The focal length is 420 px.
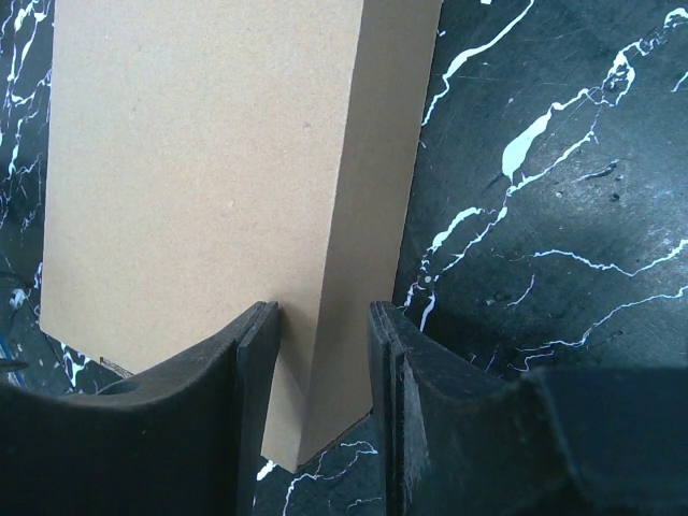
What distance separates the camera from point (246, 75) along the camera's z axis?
0.492 feet

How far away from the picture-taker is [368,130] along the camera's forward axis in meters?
0.144

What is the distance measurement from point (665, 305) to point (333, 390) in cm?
11.9

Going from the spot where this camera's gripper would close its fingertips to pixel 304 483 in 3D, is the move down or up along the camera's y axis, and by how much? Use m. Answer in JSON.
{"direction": "down", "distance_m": 0.101}

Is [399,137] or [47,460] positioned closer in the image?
[47,460]

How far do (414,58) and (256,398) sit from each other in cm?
13.6

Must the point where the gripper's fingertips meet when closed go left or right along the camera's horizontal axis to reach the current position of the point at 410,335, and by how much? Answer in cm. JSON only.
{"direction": "right", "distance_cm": 2.4}

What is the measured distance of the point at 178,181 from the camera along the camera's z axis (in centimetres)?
17.0

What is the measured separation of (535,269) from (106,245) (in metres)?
0.189

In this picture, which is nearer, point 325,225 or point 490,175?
point 325,225

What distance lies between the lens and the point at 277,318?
14.7 centimetres

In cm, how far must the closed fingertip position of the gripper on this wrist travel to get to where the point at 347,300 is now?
1.1

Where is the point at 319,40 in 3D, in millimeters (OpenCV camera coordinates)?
(-8, -71, 135)

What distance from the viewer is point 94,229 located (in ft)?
0.664

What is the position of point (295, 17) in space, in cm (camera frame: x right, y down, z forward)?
(-1.7, -8.1, 14.0)

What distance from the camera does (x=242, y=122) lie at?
15.2cm

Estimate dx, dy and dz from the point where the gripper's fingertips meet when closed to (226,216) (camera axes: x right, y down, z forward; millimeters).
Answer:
(-36, -34, 9)

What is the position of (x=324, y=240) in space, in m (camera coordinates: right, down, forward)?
(-0.007, -0.007, 0.138)

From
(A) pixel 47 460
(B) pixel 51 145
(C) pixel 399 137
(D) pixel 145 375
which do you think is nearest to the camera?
(A) pixel 47 460

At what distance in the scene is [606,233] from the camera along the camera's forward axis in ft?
0.488

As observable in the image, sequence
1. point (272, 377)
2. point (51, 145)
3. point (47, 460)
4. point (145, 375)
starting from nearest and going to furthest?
1. point (47, 460)
2. point (145, 375)
3. point (272, 377)
4. point (51, 145)

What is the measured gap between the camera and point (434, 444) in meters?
0.063

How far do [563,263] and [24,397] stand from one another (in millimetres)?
163

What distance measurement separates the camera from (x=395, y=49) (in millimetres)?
148

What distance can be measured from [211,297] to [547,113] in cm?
14.6

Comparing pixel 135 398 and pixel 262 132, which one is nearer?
pixel 135 398

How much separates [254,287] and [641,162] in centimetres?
14.1
